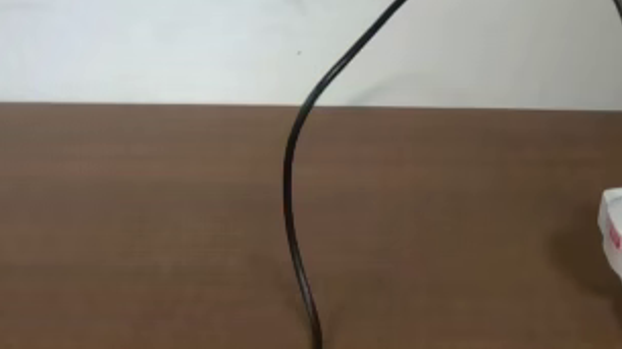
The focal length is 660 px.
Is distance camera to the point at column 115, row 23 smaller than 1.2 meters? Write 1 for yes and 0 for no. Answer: 1
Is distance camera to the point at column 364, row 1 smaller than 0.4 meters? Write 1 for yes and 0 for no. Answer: 0
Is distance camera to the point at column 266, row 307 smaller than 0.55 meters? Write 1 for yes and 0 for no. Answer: 1
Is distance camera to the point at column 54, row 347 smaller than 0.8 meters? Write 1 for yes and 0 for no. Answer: 1
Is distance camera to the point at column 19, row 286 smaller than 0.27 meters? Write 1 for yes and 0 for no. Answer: 0
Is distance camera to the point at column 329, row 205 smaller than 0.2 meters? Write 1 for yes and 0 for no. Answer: 0
